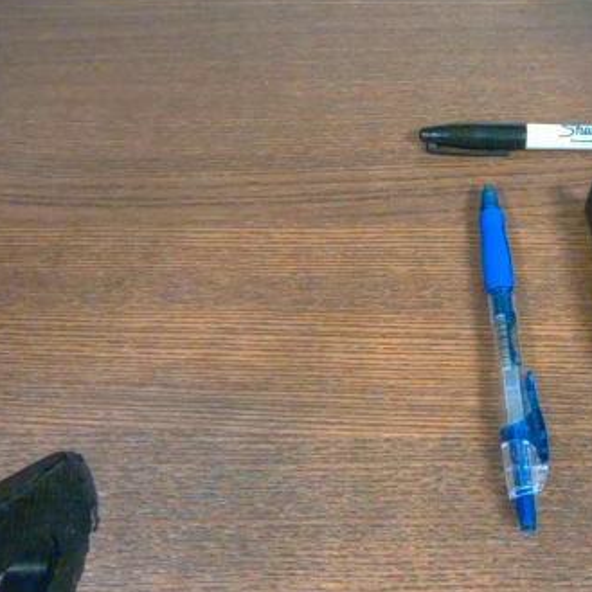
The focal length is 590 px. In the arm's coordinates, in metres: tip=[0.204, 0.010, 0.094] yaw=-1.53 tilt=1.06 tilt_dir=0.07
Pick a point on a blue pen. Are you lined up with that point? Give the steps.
Blue pen: at (524, 430)
Going straight down, the gripper lands at: (396, 574)
Gap right in the picture ≈ 0.045 m
Gap up in the picture ≈ 0.043 m
Picture right, in the arm's axes = (cos(yaw), sin(yaw)) = (cos(-1.53), sin(-1.53)) = (0.041, -0.999)
Picture up, in the arm's axes = (-sin(yaw), cos(yaw)) = (0.999, 0.041)
Move = gap right × picture right + gap up × picture up = 0.045 × (0.041, -0.999) + 0.043 × (0.999, 0.041) = (0.045, -0.043) m
New position = tip + move = (0.204, 0.010) + (0.045, -0.043) = (0.249, -0.033) m
Distance to move = √(0.045² + (-0.043)²) = 0.062 m
Lined up (within 0.02 m)? 0.062 ≥ 0.02, so no
